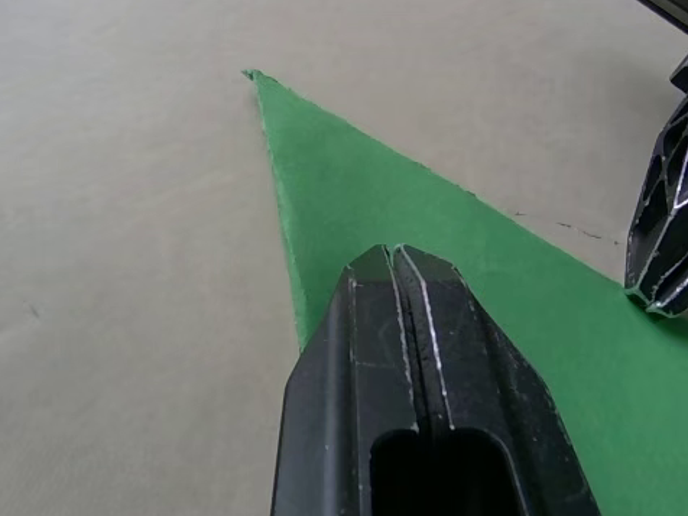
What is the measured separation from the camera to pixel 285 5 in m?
0.135

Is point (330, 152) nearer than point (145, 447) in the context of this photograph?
No

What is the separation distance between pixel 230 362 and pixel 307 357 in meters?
0.020

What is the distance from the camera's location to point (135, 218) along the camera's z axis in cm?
10.2

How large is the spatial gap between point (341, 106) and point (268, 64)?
1.9cm

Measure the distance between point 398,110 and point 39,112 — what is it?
0.074 metres

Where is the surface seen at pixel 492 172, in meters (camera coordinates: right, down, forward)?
(0.032, -0.018, 0.121)

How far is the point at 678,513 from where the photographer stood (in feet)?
0.285

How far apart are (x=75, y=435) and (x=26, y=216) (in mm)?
41

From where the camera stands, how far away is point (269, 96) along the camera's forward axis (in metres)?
0.124

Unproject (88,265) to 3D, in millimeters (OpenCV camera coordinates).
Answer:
(-44, 1, 97)

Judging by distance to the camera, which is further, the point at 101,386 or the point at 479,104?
the point at 479,104

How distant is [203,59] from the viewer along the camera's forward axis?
0.120 m

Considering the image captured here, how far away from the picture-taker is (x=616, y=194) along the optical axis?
0.122 metres

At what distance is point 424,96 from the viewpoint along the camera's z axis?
5.07 inches

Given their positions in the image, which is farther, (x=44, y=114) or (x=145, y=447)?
(x=44, y=114)

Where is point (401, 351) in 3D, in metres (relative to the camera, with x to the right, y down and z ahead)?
(0.007, 0.011, 0.066)

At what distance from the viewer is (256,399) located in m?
0.088

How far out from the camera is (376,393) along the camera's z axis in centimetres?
6.2
